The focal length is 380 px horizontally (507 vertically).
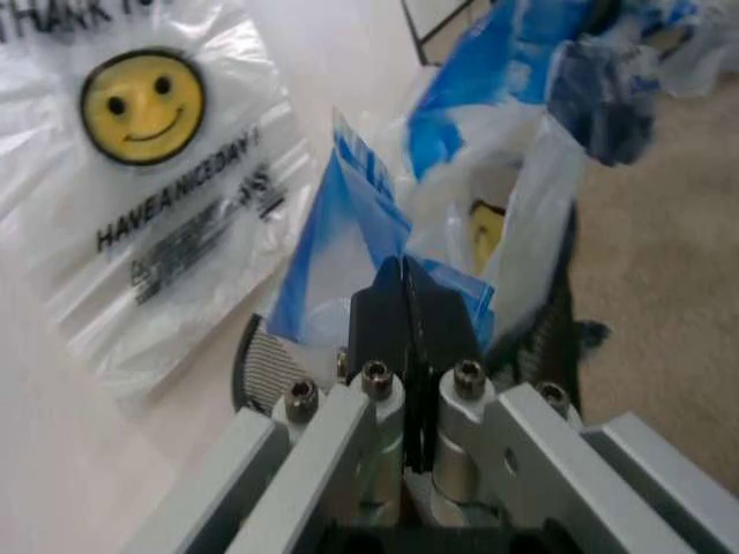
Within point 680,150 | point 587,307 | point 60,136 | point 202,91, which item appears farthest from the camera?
point 680,150

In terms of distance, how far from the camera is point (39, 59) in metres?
0.326

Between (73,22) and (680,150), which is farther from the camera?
(680,150)

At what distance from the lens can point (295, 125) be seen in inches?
19.10

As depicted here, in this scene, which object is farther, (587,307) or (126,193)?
(587,307)

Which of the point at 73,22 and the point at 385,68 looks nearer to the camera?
the point at 73,22

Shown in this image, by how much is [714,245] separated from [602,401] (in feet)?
0.784

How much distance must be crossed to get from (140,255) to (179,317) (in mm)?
61

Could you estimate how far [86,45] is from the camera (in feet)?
1.166

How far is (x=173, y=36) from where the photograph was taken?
1.339ft

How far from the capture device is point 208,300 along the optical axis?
0.423m

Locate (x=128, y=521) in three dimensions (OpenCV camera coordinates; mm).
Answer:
(-254, 191, 393)

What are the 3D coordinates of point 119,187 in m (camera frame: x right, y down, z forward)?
(-0.244, -0.069, 0.364)

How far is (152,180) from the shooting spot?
38.5cm

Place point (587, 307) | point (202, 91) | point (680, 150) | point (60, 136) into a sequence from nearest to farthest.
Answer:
point (60, 136) < point (202, 91) < point (587, 307) < point (680, 150)

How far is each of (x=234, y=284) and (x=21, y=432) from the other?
21.5 centimetres

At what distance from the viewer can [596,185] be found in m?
0.699

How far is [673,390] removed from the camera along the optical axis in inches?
15.29

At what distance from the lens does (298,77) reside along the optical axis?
1.794ft

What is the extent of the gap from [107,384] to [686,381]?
0.578 meters

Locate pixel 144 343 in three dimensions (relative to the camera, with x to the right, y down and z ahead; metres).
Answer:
(-0.224, 0.047, 0.372)

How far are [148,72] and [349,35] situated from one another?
33.0cm

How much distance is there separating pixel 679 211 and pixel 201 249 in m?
0.664
